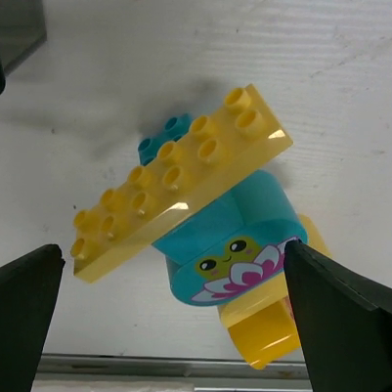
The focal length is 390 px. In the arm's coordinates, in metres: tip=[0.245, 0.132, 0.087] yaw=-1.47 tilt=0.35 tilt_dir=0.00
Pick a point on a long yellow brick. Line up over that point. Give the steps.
Long yellow brick: pixel (185, 183)
Spot straight below the gripper: (172, 244)
Offset right in the image ≈ 0.005 m
Offset up in the image ≈ 0.029 m
Image right, in the arm's axes = (cos(yaw), sin(yaw)) = (cos(-1.47), sin(-1.47)) = (0.101, -0.995)
Image up, in the arm's axes = (-sin(yaw), cos(yaw)) = (0.995, 0.101)
Move = offset right × image right + offset up × image up = 0.005 × (0.101, -0.995) + 0.029 × (0.995, 0.101) = (0.029, -0.002) m
Target = tip + move = (0.245, 0.132) + (0.029, -0.002) = (0.274, 0.130) m
Distance to move = √(0.029² + (-0.002)²) = 0.029 m
Lined up before the move (within 0.02 m)? 0.029 ≥ 0.02, so no
